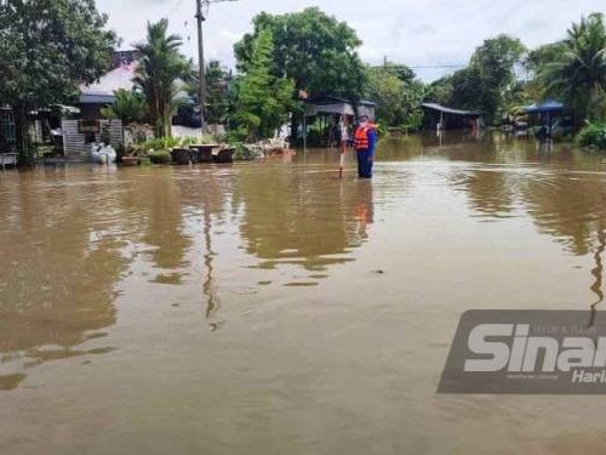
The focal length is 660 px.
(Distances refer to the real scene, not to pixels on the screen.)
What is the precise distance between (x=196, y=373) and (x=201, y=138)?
24107mm

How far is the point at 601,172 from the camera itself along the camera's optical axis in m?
18.2

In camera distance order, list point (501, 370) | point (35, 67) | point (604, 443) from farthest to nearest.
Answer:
point (35, 67), point (501, 370), point (604, 443)

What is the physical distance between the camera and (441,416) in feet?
11.5

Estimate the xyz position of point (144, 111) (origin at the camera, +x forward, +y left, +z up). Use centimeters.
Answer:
(3010, 720, 530)

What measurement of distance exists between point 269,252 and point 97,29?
65.1 feet

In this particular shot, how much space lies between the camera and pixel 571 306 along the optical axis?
528 centimetres

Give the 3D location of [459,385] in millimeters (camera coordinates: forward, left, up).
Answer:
(3864, -931, -934)

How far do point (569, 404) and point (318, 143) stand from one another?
3926 centimetres

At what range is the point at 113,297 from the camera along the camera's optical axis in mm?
5897

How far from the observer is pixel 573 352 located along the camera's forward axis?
169 inches

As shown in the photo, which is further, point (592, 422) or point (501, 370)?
point (501, 370)

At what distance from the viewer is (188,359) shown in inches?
172

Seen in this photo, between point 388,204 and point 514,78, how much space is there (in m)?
63.3

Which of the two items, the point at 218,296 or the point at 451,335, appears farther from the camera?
the point at 218,296

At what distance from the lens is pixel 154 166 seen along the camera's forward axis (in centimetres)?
2369

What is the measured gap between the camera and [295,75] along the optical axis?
1535 inches

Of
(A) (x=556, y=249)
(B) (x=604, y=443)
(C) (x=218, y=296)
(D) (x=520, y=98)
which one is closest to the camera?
(B) (x=604, y=443)

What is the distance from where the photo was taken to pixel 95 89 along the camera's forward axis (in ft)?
118

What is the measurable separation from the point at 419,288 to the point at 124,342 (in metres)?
2.65

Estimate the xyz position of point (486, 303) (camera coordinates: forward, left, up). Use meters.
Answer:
(5.38, -1.52, -0.63)

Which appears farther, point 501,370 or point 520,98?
point 520,98

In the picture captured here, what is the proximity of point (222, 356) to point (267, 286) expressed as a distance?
5.75 feet
